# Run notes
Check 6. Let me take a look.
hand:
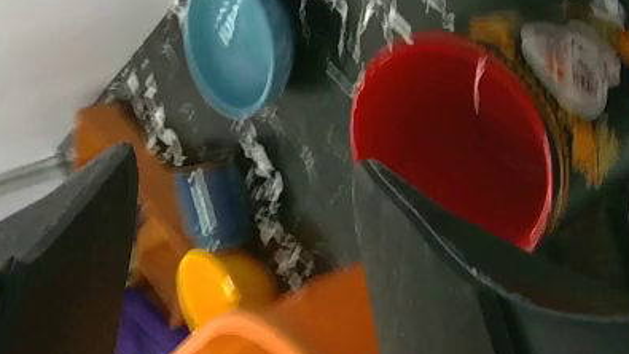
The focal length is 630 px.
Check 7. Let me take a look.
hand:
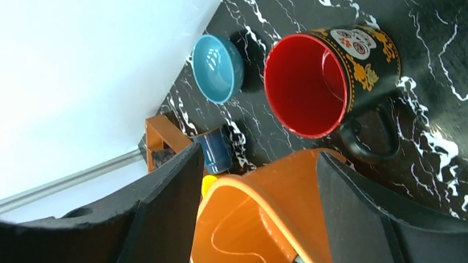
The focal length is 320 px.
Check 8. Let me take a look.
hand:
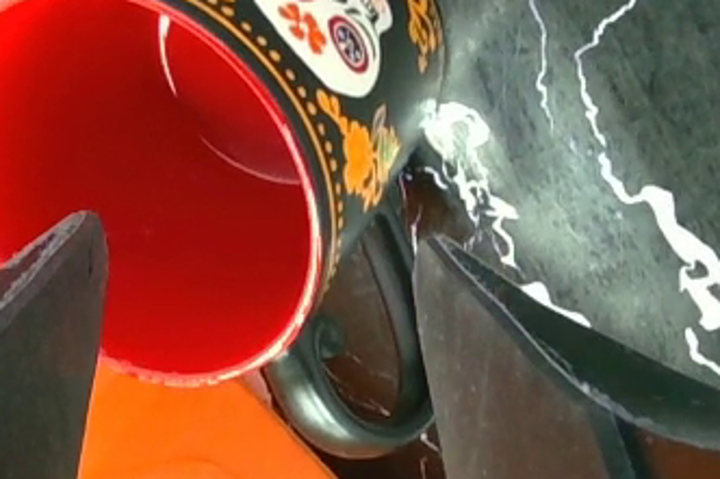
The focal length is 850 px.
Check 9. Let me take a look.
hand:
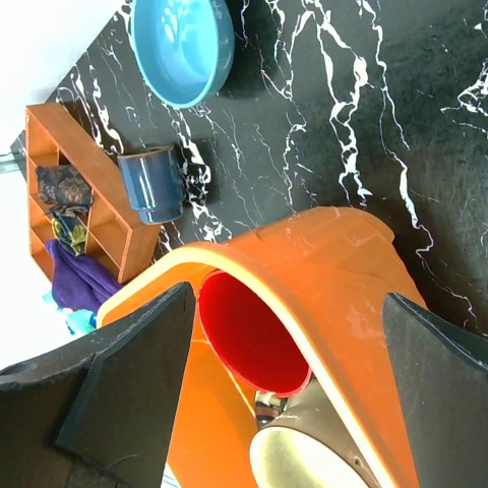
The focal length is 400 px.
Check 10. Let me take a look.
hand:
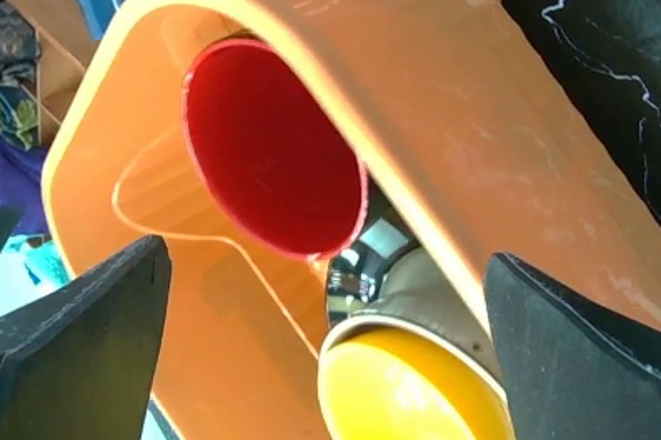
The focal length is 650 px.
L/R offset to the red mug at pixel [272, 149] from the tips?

Left by 0.026 m

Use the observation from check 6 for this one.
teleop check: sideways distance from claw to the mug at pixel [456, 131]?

Right by 0.120 m

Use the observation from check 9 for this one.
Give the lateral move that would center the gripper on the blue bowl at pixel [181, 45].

Left by 0.102 m

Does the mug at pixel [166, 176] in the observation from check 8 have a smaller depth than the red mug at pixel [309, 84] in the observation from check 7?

Yes

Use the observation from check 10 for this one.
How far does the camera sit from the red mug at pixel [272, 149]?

0.332 m

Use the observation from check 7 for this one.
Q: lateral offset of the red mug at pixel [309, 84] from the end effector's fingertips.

Right by 0.062 m

